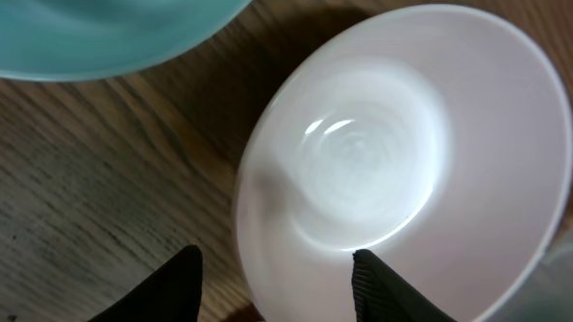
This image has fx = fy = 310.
**Question:** How far should you strafe to line up with the blue bowl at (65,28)?
**Answer:** 0.072 metres to the left

**Question:** vertical distance from gripper axis to the blue bowl (end-effector frame)?
**Answer:** 0.063 metres up

**Question:** how far till the fingertips are even with the blue bowl
**Answer:** 0.041 metres

